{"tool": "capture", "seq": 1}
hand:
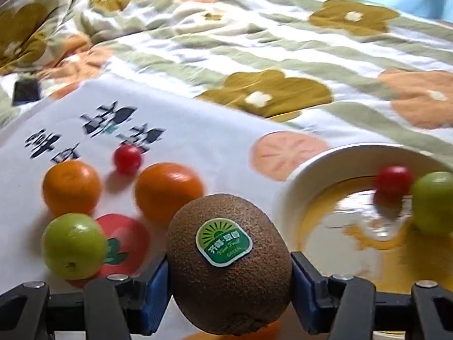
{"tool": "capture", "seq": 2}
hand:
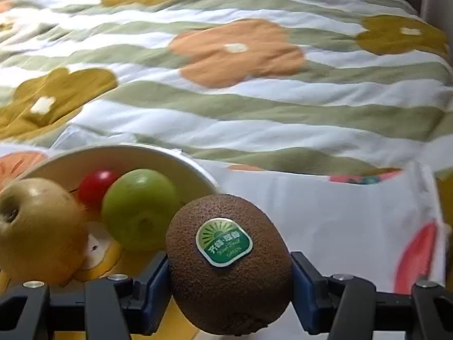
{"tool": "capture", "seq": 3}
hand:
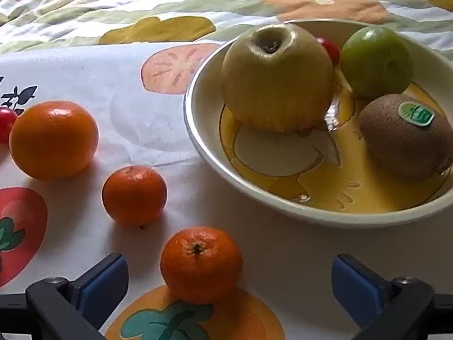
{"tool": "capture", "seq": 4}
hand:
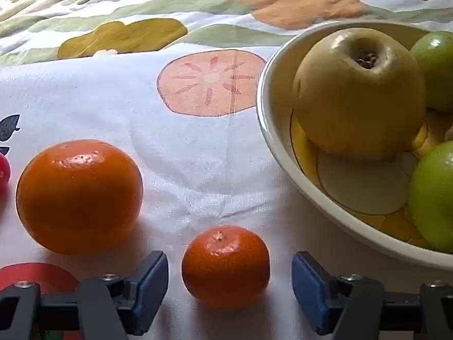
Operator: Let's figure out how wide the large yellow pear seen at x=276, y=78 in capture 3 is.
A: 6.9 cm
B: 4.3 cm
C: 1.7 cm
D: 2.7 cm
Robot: A
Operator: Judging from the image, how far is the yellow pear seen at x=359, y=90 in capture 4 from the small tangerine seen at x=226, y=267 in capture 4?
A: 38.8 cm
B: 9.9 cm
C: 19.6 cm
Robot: B
